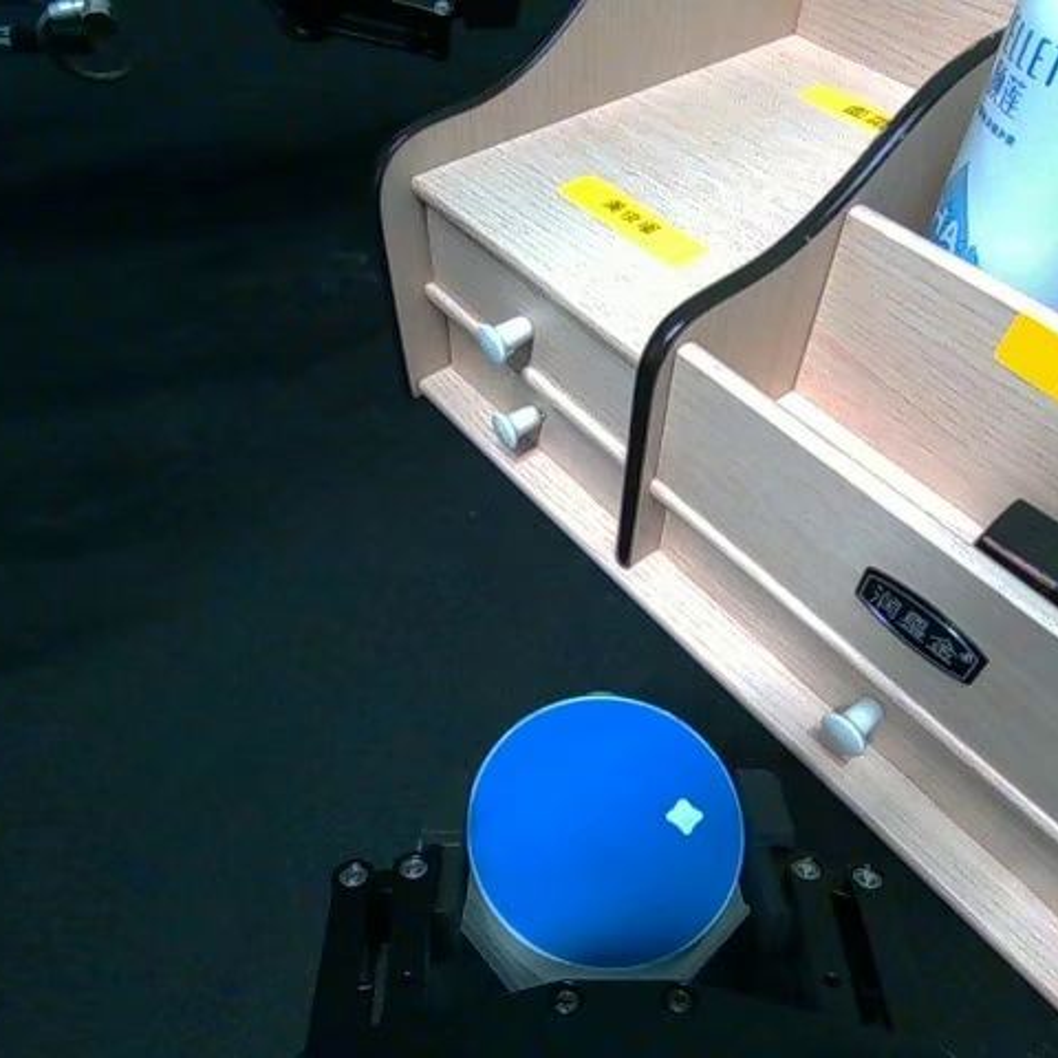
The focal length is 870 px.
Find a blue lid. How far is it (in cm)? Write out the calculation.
Location: (605, 827)
Edge pixels: (579, 961), (631, 702)
Apparent size = sqrt((631 - 579)^2 + (961 - 702)^2) = 264 px
True size: about 5.0 cm
Distance = focal length * true size / apparent size = 870 * 5.0 / 264 = 16.5 cm
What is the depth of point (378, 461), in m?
0.298
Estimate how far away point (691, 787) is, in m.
0.174
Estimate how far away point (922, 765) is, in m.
0.212
